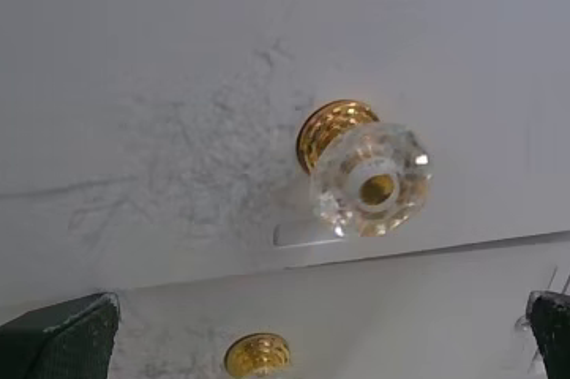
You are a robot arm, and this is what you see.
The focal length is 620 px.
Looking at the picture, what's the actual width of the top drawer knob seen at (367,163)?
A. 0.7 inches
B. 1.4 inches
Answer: A
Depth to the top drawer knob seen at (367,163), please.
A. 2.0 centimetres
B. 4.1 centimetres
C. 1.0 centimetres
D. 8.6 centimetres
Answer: D
